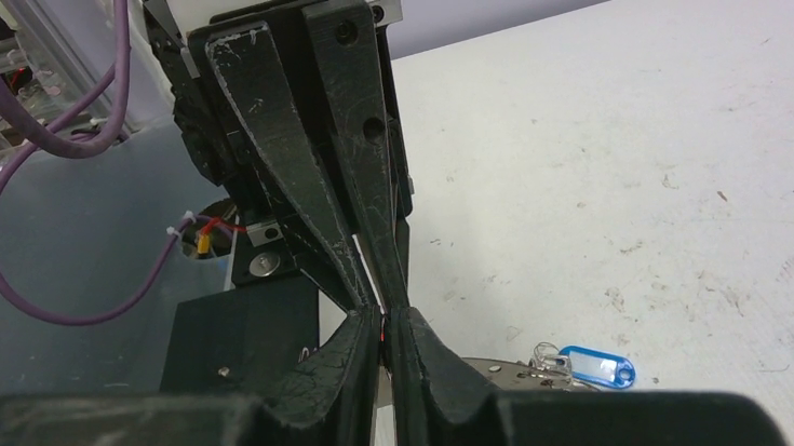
Would the gripper still be short of the blue-tagged key at (605, 369) after advancing 4 centimetres in the direction it points? Write 1 for yes and 0 for no.
Answer:
1
Give the lateral move that would center the gripper on the blue-tagged key at (605, 369). Report lengths in centimeters. Tell me briefly.
Answer:
About 14.2 centimetres to the right, I think.
